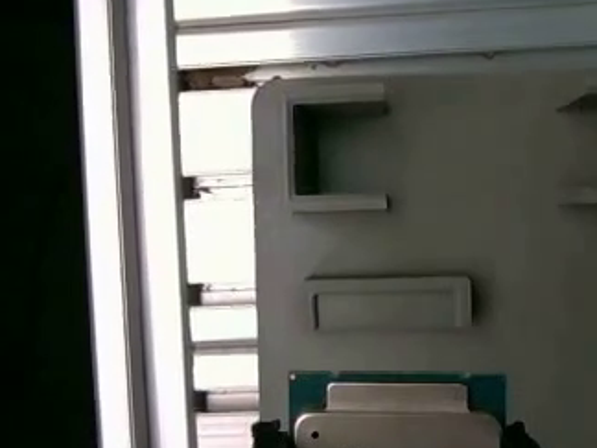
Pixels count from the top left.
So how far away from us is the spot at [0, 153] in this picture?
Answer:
113.1 centimetres
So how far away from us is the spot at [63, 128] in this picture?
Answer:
112.1 centimetres
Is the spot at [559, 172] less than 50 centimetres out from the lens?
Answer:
Yes
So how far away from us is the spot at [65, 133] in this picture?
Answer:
112.1 centimetres
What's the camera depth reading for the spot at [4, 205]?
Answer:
113.4 centimetres
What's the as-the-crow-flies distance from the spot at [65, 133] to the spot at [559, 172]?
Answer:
98.3 centimetres
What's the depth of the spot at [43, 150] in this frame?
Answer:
112.5 centimetres
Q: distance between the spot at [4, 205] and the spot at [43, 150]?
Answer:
10.3 centimetres
